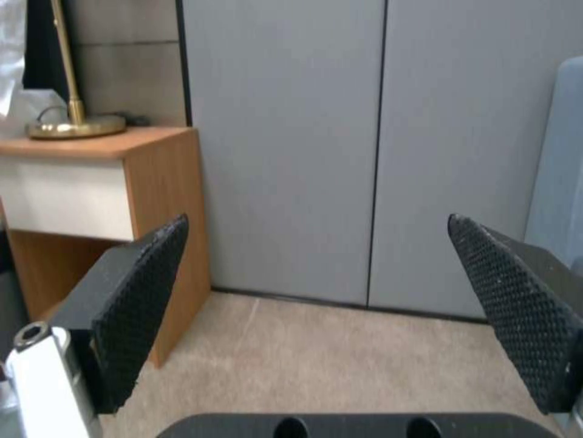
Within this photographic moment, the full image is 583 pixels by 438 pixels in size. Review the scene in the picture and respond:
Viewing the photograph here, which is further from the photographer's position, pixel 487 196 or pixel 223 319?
pixel 223 319

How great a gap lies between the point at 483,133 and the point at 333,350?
0.57m

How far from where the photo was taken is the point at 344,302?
38.18 inches

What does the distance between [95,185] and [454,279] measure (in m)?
0.94

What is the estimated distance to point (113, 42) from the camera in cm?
86.4

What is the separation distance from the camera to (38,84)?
860 millimetres

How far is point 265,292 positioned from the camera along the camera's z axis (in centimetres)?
102.7

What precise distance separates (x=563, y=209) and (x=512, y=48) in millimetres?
284

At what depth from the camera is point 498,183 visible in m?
0.74

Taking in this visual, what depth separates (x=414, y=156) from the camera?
2.547 feet

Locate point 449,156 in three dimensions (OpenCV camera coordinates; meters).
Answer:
(0.403, -0.123, 0.755)

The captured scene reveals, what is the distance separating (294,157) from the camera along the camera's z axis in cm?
85.3

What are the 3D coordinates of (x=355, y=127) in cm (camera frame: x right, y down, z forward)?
(17.1, -18.6, 79.1)

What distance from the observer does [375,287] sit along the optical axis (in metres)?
0.92

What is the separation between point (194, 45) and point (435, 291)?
873 millimetres

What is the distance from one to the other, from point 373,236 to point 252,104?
452 millimetres

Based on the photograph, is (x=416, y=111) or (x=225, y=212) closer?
(x=416, y=111)

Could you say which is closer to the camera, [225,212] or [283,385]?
[283,385]

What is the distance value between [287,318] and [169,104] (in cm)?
61.3

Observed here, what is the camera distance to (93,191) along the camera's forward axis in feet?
2.10

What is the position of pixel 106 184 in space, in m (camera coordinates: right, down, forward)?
(-0.394, -0.058, 0.627)
